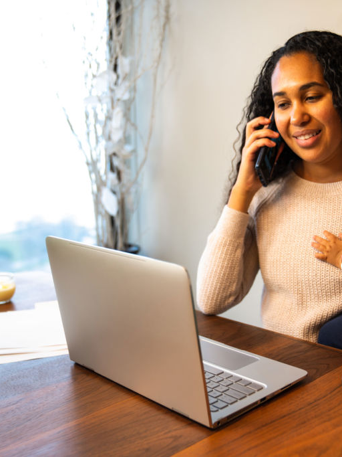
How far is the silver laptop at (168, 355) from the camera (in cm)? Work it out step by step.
Endpoints: (47, 250), (306, 377)
Real size ≈ 43.5 cm
Size in pixels = √((306 − 47)² + (377 − 250)²) = 288 px
Focal length ≈ 530 px
Depth = focal length × real size ÷ size in pixels = 530 × 43.5 ÷ 288 = 80.1 cm
